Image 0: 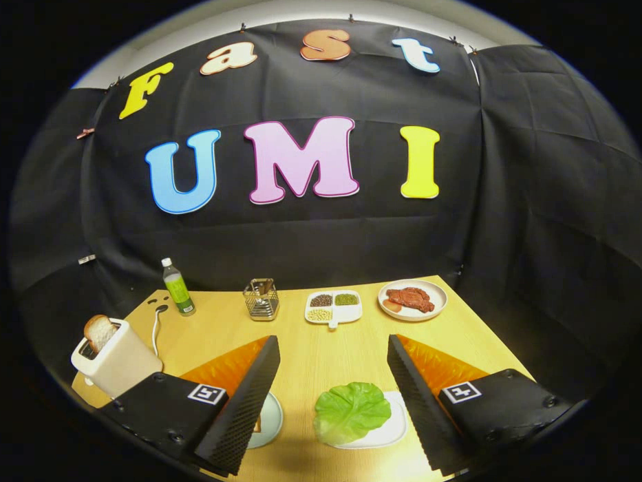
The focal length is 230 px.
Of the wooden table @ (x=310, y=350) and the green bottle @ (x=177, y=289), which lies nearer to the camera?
the wooden table

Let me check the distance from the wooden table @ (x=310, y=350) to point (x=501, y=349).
0.453 meters

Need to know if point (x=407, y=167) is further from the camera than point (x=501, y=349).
yes

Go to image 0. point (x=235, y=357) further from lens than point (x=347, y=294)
no

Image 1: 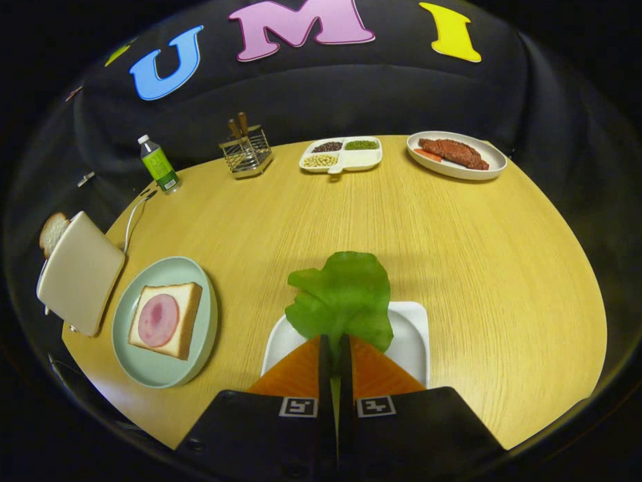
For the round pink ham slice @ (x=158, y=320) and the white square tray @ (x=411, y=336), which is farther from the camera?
the round pink ham slice

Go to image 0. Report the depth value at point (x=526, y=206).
0.589 meters

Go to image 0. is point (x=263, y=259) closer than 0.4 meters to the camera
no

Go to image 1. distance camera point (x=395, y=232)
0.275 meters

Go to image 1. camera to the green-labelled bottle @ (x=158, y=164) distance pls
0.463 meters

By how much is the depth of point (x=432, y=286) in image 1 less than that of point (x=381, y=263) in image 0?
0.622 meters

